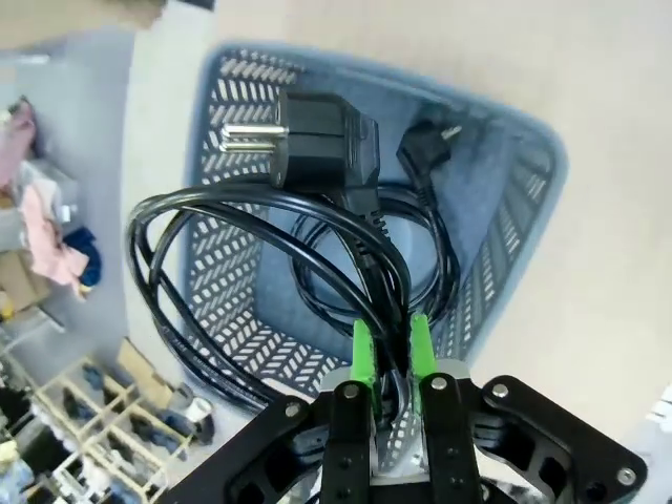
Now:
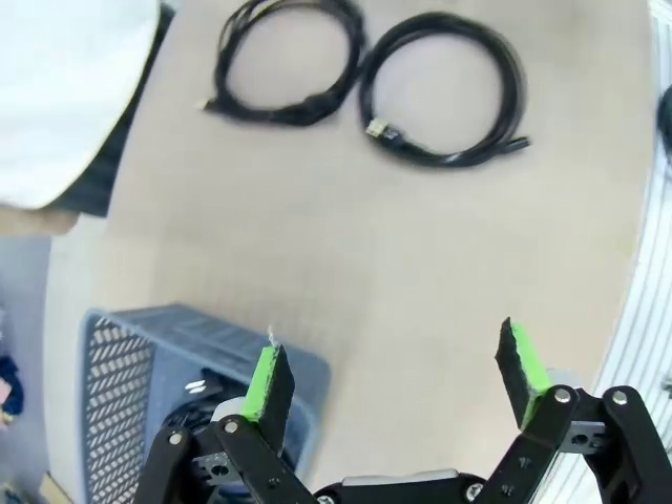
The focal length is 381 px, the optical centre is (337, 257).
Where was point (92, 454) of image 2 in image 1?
[199, 263]
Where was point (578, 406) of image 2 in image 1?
on the gripper
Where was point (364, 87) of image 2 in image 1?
out of view
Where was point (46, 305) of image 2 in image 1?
[123, 163]
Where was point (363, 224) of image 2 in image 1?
out of view
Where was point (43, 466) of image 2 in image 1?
[122, 332]
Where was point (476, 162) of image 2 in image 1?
out of view
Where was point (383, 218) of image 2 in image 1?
out of view
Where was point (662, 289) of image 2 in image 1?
out of view
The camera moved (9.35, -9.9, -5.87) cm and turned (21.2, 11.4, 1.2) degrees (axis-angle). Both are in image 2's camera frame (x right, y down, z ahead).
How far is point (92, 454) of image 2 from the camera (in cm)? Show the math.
Match in image 1: (199, 263)
Lens distortion: too large to triangulate
Depth by eye: about 31.0 cm
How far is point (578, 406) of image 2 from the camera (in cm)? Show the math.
Match in image 1: it moves with the camera, so can't triangulate
Depth by eye: about 8.5 cm
